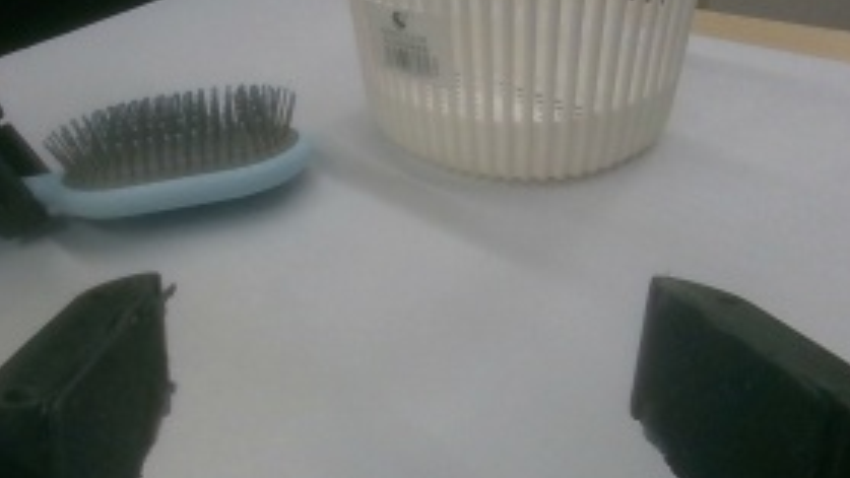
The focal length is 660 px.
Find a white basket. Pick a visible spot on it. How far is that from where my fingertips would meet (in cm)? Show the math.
Where the fingertips would meet: pixel (392, 306), depth ≈ 11.2 cm
White basket: pixel (522, 1), depth ≈ 23.8 cm
Ahead = object depth - fingertip depth = 23.8 - 11.2 = 12.6 cm
Right of the fingertips ≈ 5.7 cm
Down from the fingertips ≈ -10.3 cm
Total distance = sqrt(ahead^2 + right^2 + down^2) = sqrt(12.6^2 + 5.7^2 + (-10.3)^2) = 17.2 cm
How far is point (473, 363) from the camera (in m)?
0.21
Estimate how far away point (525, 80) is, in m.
0.26
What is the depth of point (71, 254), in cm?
29.1
